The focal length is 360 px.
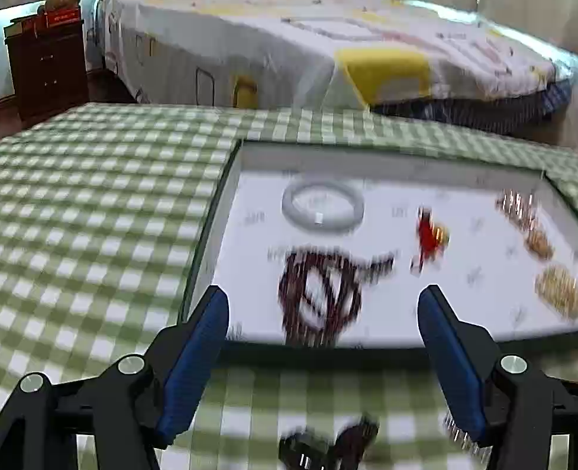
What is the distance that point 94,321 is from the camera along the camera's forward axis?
0.207 metres

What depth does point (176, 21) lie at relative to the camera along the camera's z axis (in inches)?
33.19

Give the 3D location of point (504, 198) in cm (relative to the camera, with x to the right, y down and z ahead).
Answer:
(21.9, -3.4, 32.3)

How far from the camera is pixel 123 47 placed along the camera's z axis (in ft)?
4.185

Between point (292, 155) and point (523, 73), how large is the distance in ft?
3.483

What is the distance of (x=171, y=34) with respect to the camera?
2.847 ft

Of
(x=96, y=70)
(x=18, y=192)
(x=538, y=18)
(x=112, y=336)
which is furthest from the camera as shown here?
(x=96, y=70)

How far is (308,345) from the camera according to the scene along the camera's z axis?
0.557 ft

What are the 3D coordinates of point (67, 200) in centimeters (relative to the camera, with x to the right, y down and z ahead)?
(-20.9, -2.7, 29.7)

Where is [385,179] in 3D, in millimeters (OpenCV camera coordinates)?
(93, -54, 341)

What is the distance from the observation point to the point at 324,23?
69.9 cm

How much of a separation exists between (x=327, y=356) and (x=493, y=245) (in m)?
0.194

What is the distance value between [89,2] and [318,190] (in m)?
2.222

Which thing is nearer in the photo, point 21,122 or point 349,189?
point 349,189

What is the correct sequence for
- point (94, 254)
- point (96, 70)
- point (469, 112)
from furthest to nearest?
1. point (96, 70)
2. point (469, 112)
3. point (94, 254)

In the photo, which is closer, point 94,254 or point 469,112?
point 94,254

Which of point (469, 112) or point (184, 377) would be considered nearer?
point (184, 377)

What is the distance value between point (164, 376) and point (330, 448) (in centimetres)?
11.7

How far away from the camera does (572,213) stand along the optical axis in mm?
277

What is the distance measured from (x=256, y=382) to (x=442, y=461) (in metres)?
0.109

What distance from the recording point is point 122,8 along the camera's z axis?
4.110 ft

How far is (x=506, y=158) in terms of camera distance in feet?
1.501

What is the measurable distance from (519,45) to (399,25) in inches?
27.34
